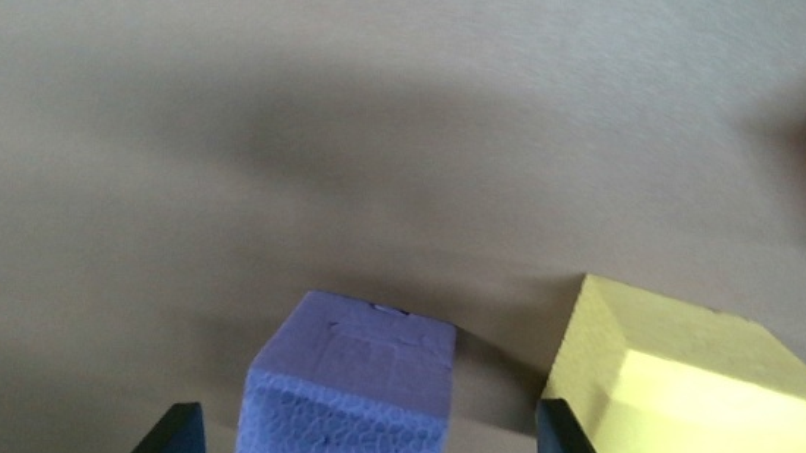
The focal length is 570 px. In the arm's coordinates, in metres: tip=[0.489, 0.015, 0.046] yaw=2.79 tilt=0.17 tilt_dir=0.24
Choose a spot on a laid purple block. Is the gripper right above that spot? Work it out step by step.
Laid purple block: pixel (342, 430)
Going straight down, the gripper lands at: (371, 408)
Offset right in the picture ≈ -0.007 m
Offset up in the picture ≈ -0.001 m
Picture right, in the arm's axes = (cos(yaw), sin(yaw)) = (cos(2.79), sin(2.79)) = (-0.939, 0.344)
Picture up, in the arm's axes = (-sin(yaw), cos(yaw)) = (-0.344, -0.939)
Move = offset right · picture right + offset up · picture up = -0.007 · (-0.939, 0.344) + (-0.001) · (-0.344, -0.939) = (0.007, -0.001) m
Goal = tip + move = (0.489, 0.015) + (0.007, -0.001) = (0.496, 0.014) m
Distance to move = √(0.007² + (-0.001)²) = 0.007 m
Lined up (within 0.02 m)? 0.007 < 0.02, so yes
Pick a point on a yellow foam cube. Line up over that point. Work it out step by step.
Yellow foam cube: pixel (685, 390)
Going straight down, the gripper lands at: (371, 408)
Offset right in the picture ≈ 0.083 m
Offset up in the picture ≈ 0.015 m
Picture right, in the arm's axes = (cos(yaw), sin(yaw)) = (cos(2.79), sin(2.79)) = (-0.939, 0.344)
Picture up, in the arm's axes = (-sin(yaw), cos(yaw)) = (-0.344, -0.939)
Move = offset right · picture right + offset up · picture up = 0.083 · (-0.939, 0.344) + 0.015 · (-0.344, -0.939) = (-0.083, 0.014) m
Goal = tip + move = (0.489, 0.015) + (-0.083, 0.014) = (0.406, 0.029) m
Distance to move = √((-0.083)² + 0.014²) = 0.084 m
Lined up already (within 0.02 m)? 0.084 ≥ 0.02, so no
